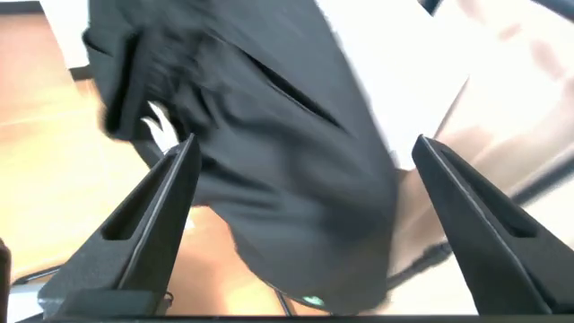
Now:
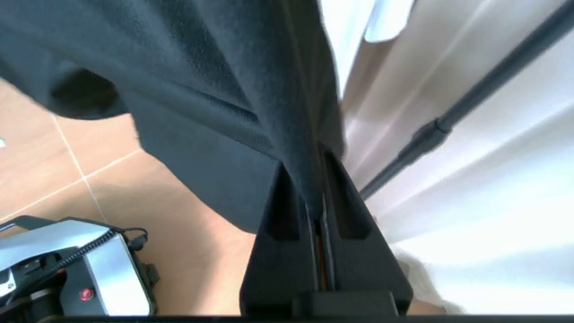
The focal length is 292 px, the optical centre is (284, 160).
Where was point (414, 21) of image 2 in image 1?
hidden
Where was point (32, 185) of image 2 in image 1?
[77, 235]
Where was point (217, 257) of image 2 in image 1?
out of view
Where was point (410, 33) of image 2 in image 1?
hidden
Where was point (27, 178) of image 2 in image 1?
[74, 228]
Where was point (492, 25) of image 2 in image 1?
[489, 178]
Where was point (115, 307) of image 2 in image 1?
out of view
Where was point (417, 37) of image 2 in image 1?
hidden
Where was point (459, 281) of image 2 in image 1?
out of view
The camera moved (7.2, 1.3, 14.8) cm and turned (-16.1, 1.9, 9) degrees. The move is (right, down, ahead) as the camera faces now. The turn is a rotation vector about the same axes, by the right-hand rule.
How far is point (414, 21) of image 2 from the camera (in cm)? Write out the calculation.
In image 1: hidden, so can't triangulate
Estimated depth ≈ 53.5 cm
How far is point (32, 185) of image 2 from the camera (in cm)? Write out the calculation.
In image 1: (77, 235)
Lens distortion: small
Corrected for the turn = (77, 235) rotated by (16.1, -1.9, -9) degrees = (80, 184)
Shift in x = 80 − 32 = 48 px
Pixels from centre = 80 − 284 = -204 px
Depth = (focal length × move right − pixels from centre × move ahead) ÷ shift = (292 × 7.2 − (-204) × 14.8) ÷ 48 = (2102.4 − (-3019.2)) ÷ 48 = 5121.6 ÷ 48 = 106.7 cm
